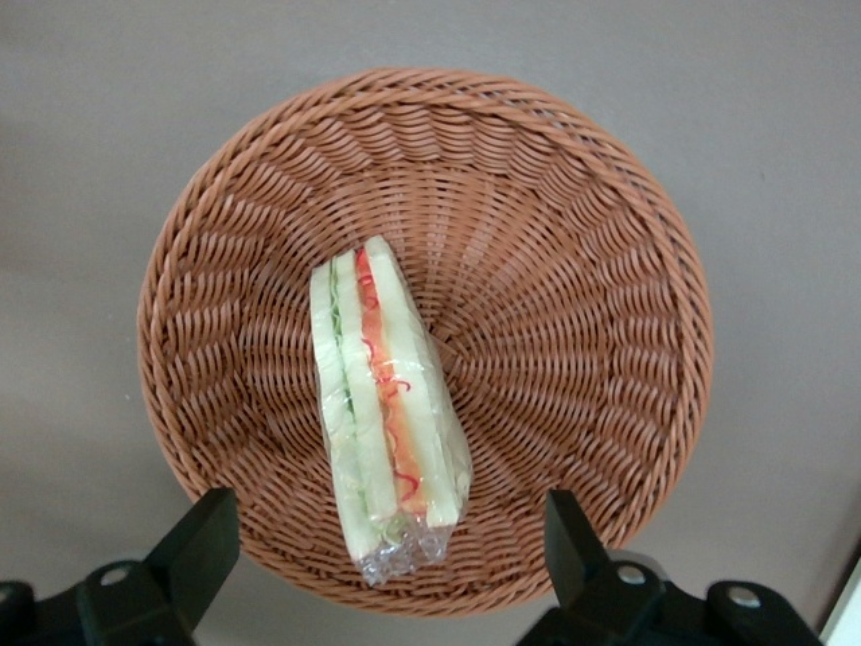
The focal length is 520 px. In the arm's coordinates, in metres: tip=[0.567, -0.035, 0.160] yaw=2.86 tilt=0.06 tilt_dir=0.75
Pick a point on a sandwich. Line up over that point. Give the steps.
Sandwich: pixel (384, 405)
Where the gripper would land: (408, 424)
Offset right in the image ≈ -0.011 m
Offset up in the image ≈ 0.005 m
Image right, in the arm's axes = (cos(yaw), sin(yaw)) = (cos(2.86), sin(2.86)) = (-0.961, 0.278)
Image up, in the arm's axes = (-sin(yaw), cos(yaw)) = (-0.278, -0.961)
Move = offset right · image right + offset up · image up = -0.011 · (-0.961, 0.278) + 0.005 · (-0.278, -0.961) = (0.009, -0.008) m
Goal = tip + move = (0.567, -0.035) + (0.009, -0.008) = (0.576, -0.043) m
Length of the move = √(0.009² + (-0.008)²) = 0.012 m
Lined up before the move (within 0.02 m)? 0.012 < 0.02, so yes
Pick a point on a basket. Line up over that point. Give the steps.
Basket: pixel (538, 365)
Where the gripper would land: (408, 424)
Offset right in the image ≈ 0.070 m
Offset up in the image ≈ 0.000 m
Image right, in the arm's axes = (cos(yaw), sin(yaw)) = (cos(2.86), sin(2.86)) = (-0.961, 0.278)
Image up, in the arm's axes = (-sin(yaw), cos(yaw)) = (-0.278, -0.961)
Move = offset right · image right + offset up · image up = 0.070 · (-0.961, 0.278) + 0.000 · (-0.278, -0.961) = (-0.067, 0.019) m
Goal = tip + move = (0.567, -0.035) + (-0.067, 0.019) = (0.500, -0.016) m
Length of the move = √((-0.067)² + 0.019²) = 0.070 m
Lined up before the move (within 0.02 m)? 0.070 ≥ 0.02, so no
